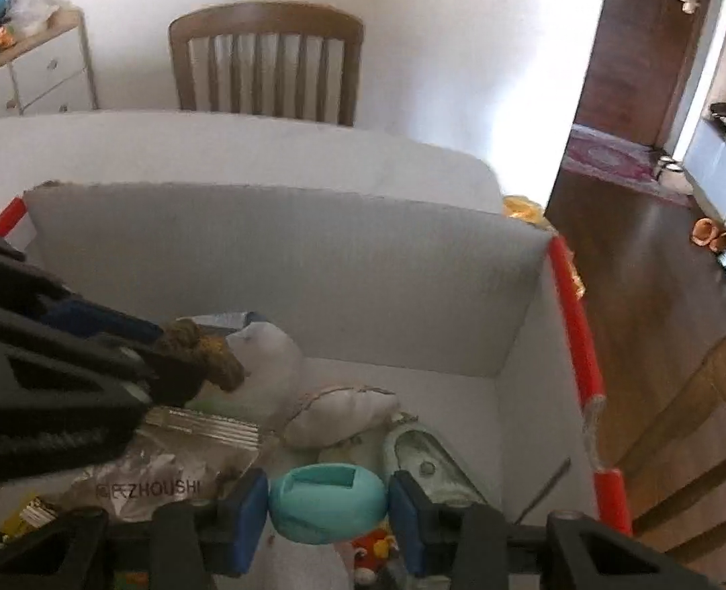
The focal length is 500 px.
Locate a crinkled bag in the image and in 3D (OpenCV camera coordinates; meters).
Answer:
(167,472), at (-0.080, 0.071, 0.184)

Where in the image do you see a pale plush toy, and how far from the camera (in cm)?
(342, 411), 21.6 cm

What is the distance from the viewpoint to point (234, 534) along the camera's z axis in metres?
0.09

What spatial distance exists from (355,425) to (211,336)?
0.07 meters

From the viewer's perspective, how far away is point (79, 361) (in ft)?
0.32

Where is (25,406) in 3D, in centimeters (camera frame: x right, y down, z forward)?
(-5.6, 1.7, 6.8)

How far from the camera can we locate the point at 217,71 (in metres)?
1.09

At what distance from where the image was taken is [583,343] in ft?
0.55

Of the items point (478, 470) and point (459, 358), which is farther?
point (459, 358)

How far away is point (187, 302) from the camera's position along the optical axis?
0.27 meters

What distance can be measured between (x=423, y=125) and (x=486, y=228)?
1068 millimetres

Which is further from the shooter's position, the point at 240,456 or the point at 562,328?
the point at 240,456

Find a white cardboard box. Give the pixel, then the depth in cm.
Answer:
(288, 257), 24.3 cm

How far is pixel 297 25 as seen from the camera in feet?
3.25

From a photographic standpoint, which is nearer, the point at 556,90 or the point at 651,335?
the point at 556,90

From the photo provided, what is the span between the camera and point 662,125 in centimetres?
244.6

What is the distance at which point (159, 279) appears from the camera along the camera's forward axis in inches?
10.07

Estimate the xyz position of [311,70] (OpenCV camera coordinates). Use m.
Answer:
(-0.110, -0.528, 1.081)

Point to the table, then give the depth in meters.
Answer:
[274, 155], 0.469 meters

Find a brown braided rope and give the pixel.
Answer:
[204, 354]

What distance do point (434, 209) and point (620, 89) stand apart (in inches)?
111.08

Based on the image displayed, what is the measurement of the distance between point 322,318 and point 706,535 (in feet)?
1.26
